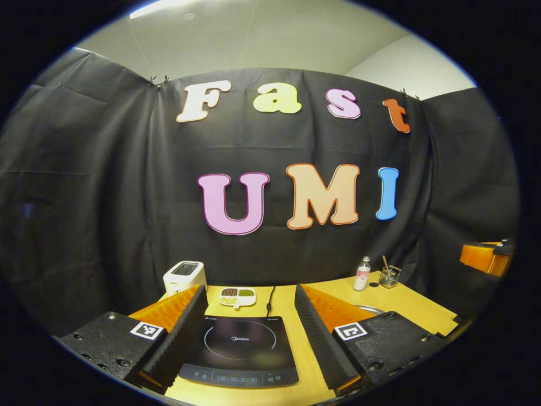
[request] Depth to pixel <308, 251>, please. (Unit: millimeters) A rough figure will do.
[reply] around 770 millimeters
[request] Can you tell how far pixel <313, 90> is from the camera, in millimeters? A rough figure will do.
[reply] around 737 millimeters
[request] Tell me if pixel <394, 193> is nearer to the camera than 2000 millimeters. Return a boolean.
[reply] true
